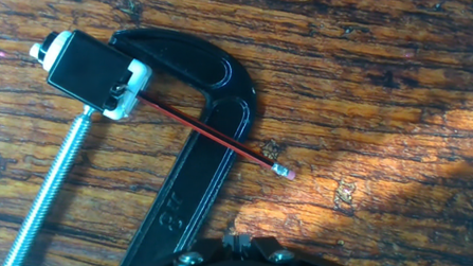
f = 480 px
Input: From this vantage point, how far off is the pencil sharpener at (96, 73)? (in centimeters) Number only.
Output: 33.2
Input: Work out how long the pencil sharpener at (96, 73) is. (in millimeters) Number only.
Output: 77
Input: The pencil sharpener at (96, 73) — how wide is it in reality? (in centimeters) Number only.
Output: 4.2
